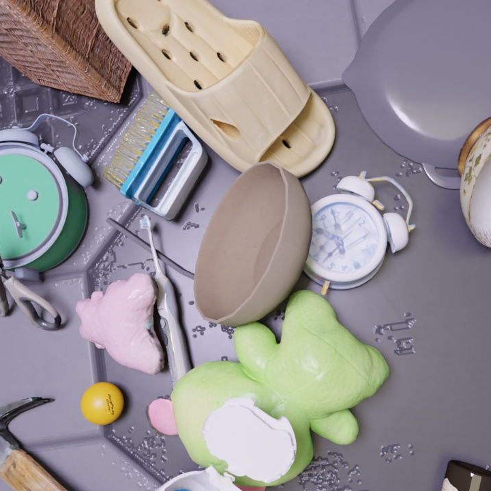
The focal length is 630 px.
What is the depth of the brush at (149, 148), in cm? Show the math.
Edges: (177, 114), (129, 199)
True size across the view ≈ 9.7 cm
Apparent size = √((177 − 129)² + (199 − 114)²) = 98 px
Depth = focal length × true size / apparent size = 630 × 9.7 / 98 = 62.4 cm
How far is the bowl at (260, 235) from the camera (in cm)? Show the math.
Edges: (285, 169), (223, 325)
True size across the view ≈ 15.1 cm
Apparent size = √((285 − 223)² + (325 − 169)²) = 168 px
Depth = focal length × true size / apparent size = 630 × 15.1 / 168 = 56.6 cm
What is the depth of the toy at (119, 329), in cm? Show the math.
Edges: (139, 272), (139, 371)
True size across the view ≈ 9.5 cm
Apparent size = 371 − 272 = 99 px
Depth = focal length × true size / apparent size = 630 × 9.5 / 99 = 60.5 cm
